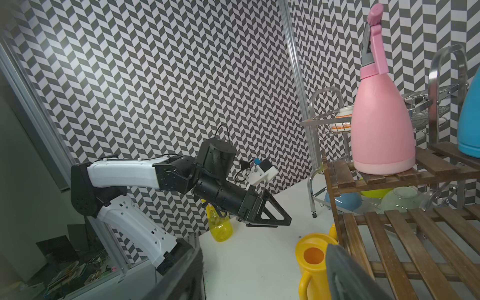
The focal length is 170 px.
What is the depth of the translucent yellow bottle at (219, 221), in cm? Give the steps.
Actual span: about 8.0 cm
Endpoints: (209, 225), (229, 218)
Apparent span = sqrt((229 - 209)^2 + (225 - 218)^2) = 21 px
Distance from the camera = focal length * actual span / apparent span = 170 * 8.0 / 21 = 64.8 cm
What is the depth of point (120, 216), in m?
0.40
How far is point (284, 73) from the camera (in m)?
0.84
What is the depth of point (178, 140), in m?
0.70
